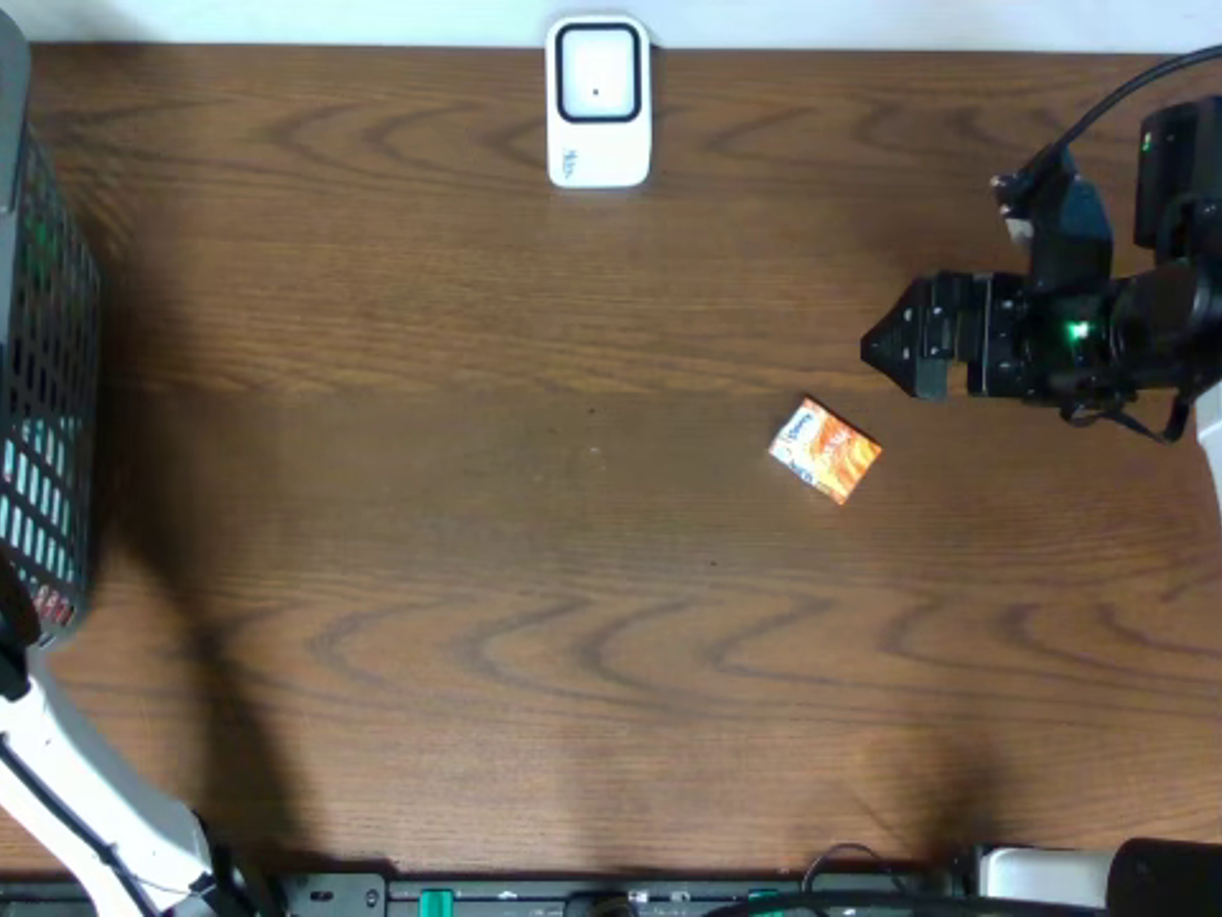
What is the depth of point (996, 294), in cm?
60.6
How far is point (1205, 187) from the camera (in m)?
0.513
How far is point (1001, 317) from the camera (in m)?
0.608
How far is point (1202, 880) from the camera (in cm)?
42.6
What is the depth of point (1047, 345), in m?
0.596
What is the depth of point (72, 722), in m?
0.618
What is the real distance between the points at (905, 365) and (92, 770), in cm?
49.1
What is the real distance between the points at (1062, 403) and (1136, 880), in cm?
25.9
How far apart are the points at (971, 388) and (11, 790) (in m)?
0.531
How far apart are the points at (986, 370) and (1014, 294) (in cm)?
4.5
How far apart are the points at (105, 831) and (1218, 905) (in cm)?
51.7
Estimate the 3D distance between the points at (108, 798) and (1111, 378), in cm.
55.6
